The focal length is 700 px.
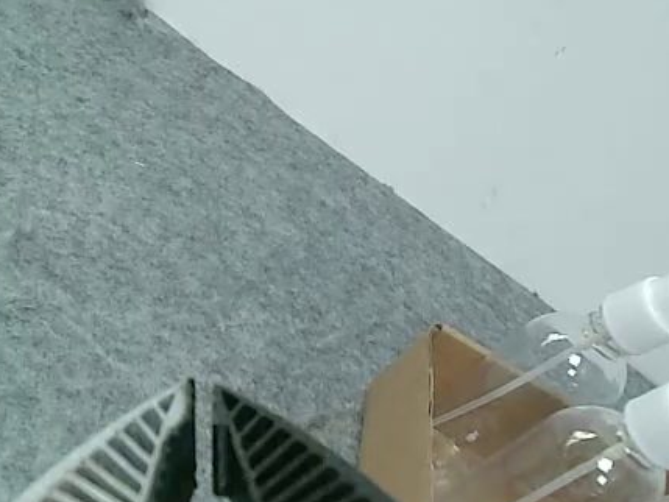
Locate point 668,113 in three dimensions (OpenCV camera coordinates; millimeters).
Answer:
(217, -89, 490)

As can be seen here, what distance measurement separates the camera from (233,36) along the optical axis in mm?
536

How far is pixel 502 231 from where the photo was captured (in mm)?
565

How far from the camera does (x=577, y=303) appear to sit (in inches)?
23.13

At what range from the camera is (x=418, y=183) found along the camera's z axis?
56.3 centimetres

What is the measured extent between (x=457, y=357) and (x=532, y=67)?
0.250 meters

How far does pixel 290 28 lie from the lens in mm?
526

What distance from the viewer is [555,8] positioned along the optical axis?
1.571 feet

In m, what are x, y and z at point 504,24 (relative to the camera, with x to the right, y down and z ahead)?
(0.111, -0.149, 0.489)

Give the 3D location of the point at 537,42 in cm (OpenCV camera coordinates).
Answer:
(13.2, -13.6, 48.9)

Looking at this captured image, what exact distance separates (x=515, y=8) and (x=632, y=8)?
0.070m

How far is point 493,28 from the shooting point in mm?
492

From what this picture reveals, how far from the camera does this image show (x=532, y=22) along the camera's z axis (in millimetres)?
485

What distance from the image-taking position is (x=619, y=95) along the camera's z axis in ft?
1.616
